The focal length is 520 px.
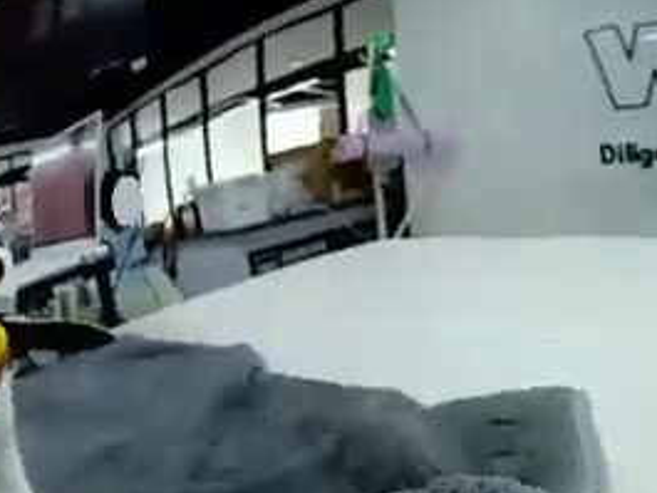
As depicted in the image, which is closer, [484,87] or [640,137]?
[640,137]

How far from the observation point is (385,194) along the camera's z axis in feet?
9.754

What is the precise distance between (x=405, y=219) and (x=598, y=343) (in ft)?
8.929

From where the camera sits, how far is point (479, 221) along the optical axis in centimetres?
284.6

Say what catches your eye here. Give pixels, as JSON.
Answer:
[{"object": "towel", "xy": [259, 462]}]

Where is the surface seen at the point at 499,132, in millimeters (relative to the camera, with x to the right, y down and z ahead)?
(901, -638, 2718)

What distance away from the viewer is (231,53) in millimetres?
5053

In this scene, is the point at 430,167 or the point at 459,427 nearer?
the point at 459,427

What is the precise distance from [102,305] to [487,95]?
2323 millimetres

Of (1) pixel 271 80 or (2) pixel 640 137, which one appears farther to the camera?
(1) pixel 271 80

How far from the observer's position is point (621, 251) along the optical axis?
808 millimetres

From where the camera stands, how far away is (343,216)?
2.876 metres

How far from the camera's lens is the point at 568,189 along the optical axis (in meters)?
2.556

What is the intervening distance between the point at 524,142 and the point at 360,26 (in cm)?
198.6

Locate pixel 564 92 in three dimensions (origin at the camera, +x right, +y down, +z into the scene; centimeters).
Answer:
(118.4, -84.8, 249.6)

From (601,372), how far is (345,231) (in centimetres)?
255.8

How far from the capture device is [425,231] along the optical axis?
305.2 centimetres

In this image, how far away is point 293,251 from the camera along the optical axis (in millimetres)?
2703
